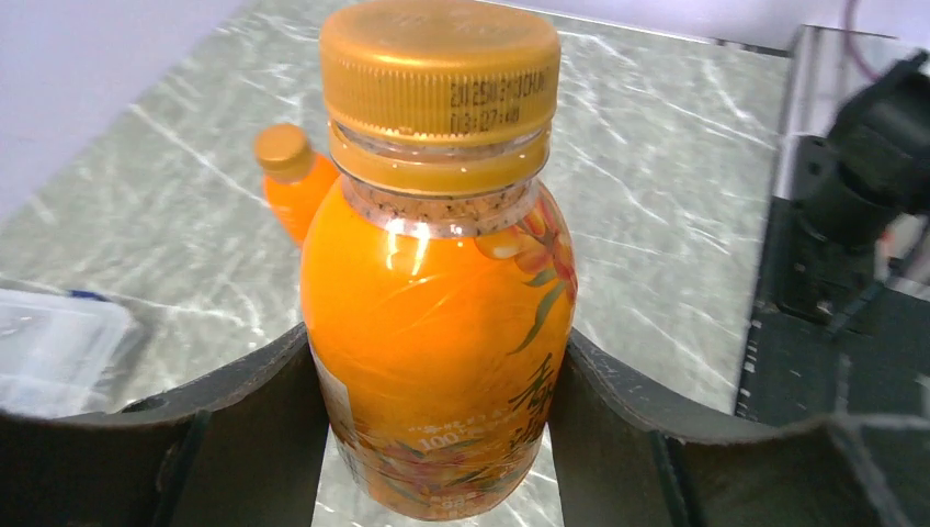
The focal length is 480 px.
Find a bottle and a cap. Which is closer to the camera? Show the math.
Bottle: at (440, 282), depth ≈ 8.1 cm
Cap: at (282, 143), depth ≈ 34.7 cm
Comparison: 8.1 < 34.7
Closer: bottle
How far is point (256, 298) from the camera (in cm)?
42.0
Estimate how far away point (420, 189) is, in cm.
7.4
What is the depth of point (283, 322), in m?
0.405
